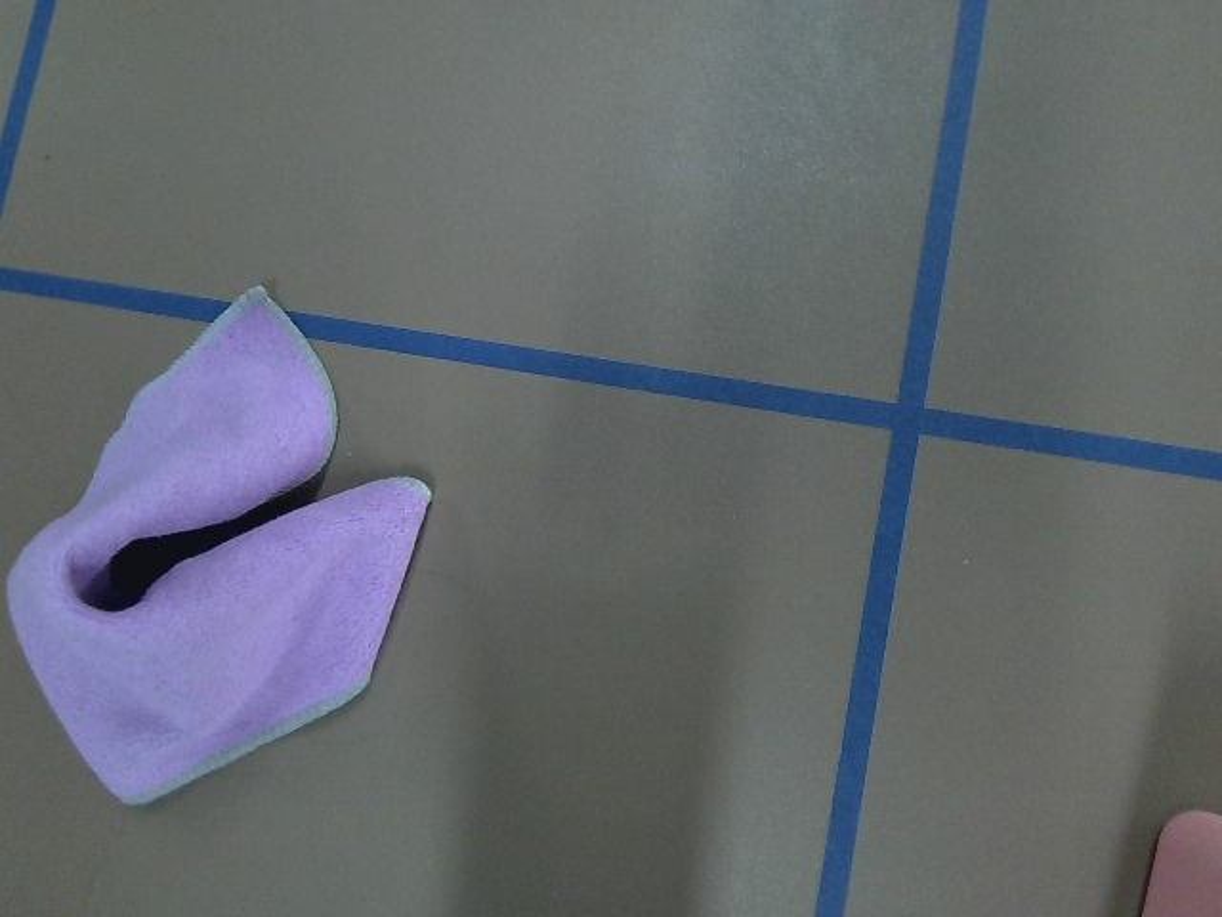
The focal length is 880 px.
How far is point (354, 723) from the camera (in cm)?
34.2
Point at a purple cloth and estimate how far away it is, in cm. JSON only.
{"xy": [252, 639], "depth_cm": 30.9}
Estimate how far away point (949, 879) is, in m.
0.31
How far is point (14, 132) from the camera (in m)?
0.39
